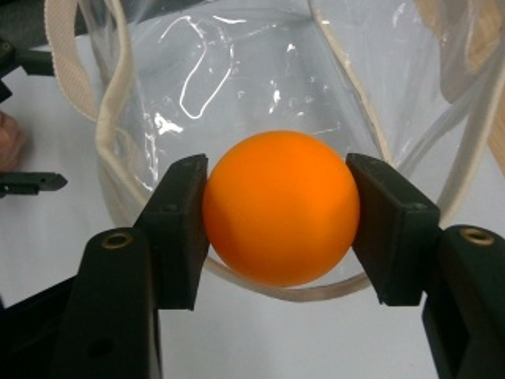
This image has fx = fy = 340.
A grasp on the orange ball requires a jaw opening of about 42 mm.
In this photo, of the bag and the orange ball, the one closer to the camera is the orange ball.
